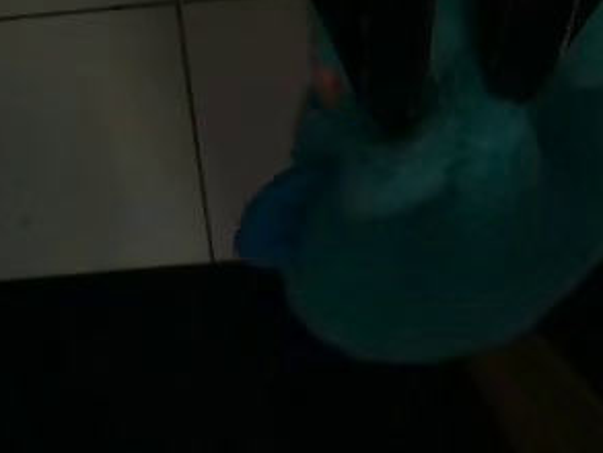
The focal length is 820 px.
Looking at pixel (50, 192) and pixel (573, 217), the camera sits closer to pixel (573, 217).
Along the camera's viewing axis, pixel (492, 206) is 105 mm out.
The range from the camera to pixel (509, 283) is 112 mm.
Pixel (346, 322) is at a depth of 120 mm.
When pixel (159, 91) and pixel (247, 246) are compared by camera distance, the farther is pixel (159, 91).
